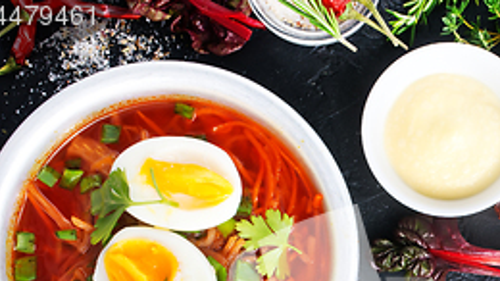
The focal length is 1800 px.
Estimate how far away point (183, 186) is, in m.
0.814
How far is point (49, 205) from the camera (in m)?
0.818
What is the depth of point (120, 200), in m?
0.804
